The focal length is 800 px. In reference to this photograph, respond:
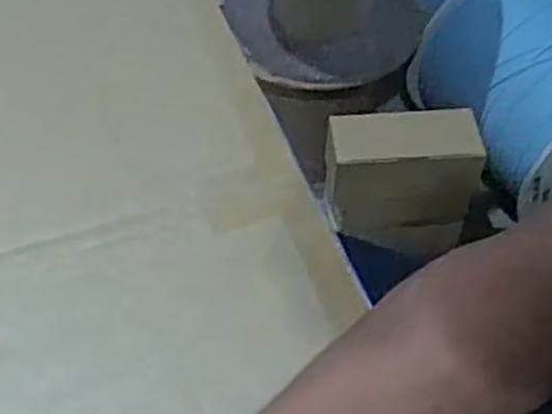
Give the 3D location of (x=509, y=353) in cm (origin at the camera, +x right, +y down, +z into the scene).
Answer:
(10.7, 6.7, 38.7)

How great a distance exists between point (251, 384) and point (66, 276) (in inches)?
5.09

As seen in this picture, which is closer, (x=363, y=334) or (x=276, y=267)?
(x=363, y=334)

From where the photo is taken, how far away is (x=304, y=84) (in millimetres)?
1234

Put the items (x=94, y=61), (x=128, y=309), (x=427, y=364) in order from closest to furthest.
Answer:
(x=427, y=364)
(x=128, y=309)
(x=94, y=61)

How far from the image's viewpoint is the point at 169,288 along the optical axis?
48.4cm

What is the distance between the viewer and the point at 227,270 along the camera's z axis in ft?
1.623

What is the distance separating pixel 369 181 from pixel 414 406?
0.828m

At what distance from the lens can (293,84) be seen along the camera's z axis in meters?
1.231

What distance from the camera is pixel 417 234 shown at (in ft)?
4.280

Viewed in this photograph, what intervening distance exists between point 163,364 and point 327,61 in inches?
33.83

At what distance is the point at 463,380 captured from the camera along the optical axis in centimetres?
38.0

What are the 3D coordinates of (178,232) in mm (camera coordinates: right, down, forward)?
(-62, 16, 505)

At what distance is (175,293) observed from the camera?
0.482 meters

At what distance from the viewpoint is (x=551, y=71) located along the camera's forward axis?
48.43 inches

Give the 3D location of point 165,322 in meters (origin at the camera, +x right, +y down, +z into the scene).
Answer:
(-0.065, 0.068, 0.471)

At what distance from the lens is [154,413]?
0.438 metres

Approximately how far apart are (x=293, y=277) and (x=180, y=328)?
0.244 ft

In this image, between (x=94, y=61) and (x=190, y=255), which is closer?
(x=190, y=255)

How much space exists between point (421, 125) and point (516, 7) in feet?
0.977

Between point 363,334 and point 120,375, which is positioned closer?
point 363,334

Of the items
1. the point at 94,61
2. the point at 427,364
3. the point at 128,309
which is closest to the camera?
the point at 427,364

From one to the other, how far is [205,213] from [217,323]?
0.247 feet
